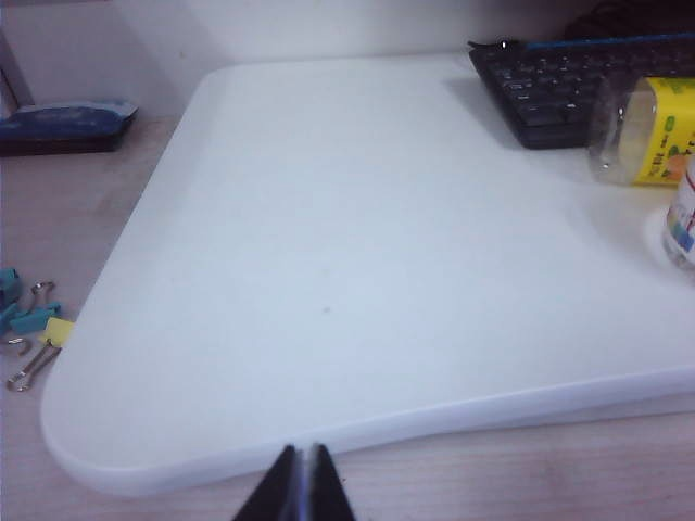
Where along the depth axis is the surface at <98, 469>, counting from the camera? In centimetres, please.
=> 17.8 cm
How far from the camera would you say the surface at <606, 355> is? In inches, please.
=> 8.2 in
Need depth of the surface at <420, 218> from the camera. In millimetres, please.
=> 295 mm
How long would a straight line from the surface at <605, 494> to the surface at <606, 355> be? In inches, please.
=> 2.6 in
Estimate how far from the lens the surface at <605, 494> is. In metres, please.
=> 0.221 m
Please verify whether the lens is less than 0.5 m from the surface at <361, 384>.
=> yes
